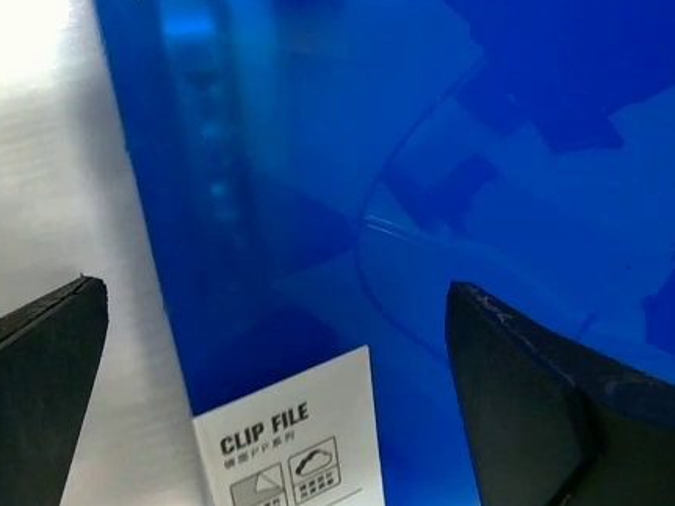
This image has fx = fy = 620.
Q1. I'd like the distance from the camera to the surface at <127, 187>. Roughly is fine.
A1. About 16 cm from the camera.

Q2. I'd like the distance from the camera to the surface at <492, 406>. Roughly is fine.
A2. About 12 cm from the camera.

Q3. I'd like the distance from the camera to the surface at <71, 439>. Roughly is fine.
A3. About 13 cm from the camera.

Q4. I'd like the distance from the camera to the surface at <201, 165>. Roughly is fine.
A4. About 14 cm from the camera.

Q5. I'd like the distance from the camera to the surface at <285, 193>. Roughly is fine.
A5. About 15 cm from the camera.

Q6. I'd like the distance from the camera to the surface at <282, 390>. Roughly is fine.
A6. About 17 cm from the camera.

